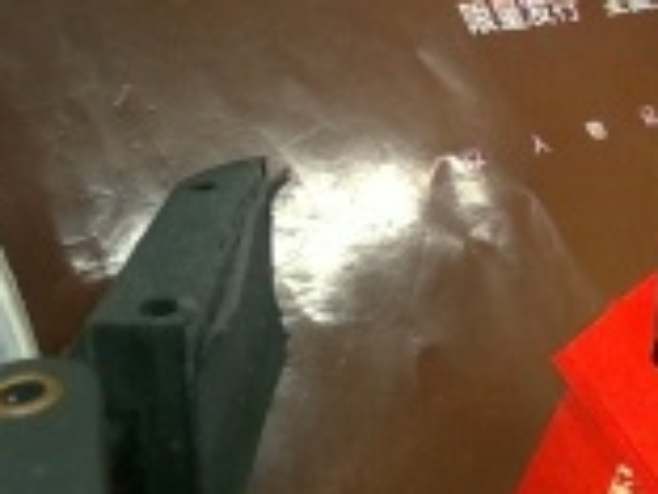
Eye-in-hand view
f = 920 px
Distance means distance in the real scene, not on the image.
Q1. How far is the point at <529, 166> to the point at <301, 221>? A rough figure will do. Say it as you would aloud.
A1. Four centimetres

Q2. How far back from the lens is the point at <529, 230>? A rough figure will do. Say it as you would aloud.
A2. Thirteen centimetres

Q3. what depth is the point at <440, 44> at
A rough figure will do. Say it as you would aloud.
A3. Fourteen centimetres

